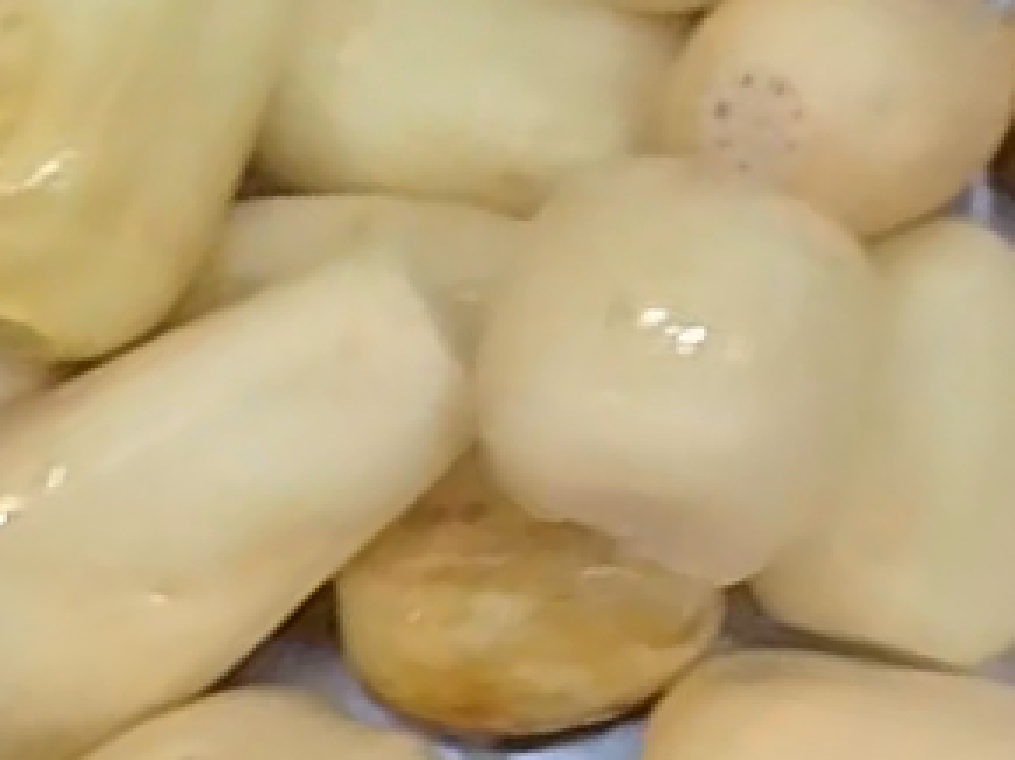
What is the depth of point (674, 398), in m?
0.400
